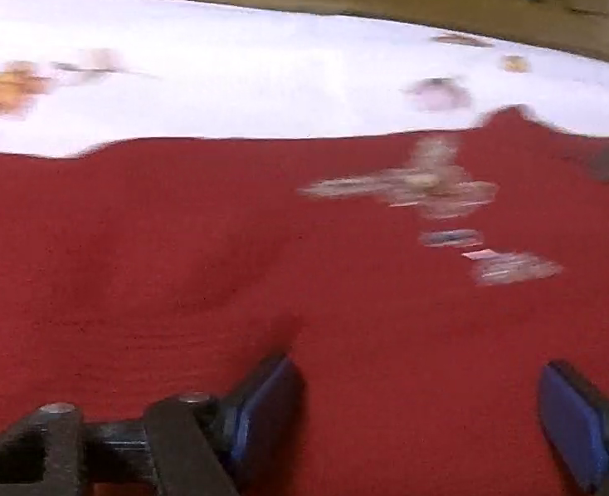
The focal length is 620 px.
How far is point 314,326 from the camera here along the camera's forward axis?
5.79 inches

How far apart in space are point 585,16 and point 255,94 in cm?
53.4

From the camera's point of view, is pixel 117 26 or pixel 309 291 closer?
pixel 309 291

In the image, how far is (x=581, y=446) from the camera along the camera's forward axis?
0.330 ft

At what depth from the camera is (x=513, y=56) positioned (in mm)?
274

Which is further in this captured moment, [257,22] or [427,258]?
[257,22]

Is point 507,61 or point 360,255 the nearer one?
point 360,255

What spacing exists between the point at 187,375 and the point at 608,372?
3.90 inches

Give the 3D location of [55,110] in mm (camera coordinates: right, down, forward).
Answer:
(-93, -48, 211)

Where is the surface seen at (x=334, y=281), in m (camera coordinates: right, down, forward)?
(0.008, 0.008, 0.157)

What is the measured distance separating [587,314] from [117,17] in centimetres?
24.6

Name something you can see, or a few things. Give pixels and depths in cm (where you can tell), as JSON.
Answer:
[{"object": "white floral bedsheet", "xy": [167, 38], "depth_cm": 25.7}, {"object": "red printed cotton garment", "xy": [84, 279]}]

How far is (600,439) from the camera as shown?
94mm

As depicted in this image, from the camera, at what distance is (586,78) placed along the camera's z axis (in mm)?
264

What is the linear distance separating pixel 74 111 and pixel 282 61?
0.089 metres

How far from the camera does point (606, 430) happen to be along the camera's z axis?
0.094 meters

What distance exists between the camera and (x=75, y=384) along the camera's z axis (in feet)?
0.439

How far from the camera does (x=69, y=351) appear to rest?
140mm
